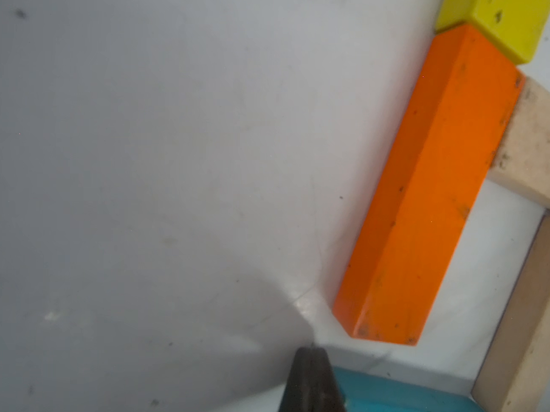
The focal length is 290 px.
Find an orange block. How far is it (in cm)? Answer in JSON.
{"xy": [469, 84], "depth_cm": 7.9}
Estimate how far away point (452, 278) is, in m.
0.114
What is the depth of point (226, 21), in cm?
6.6
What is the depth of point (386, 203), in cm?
8.5
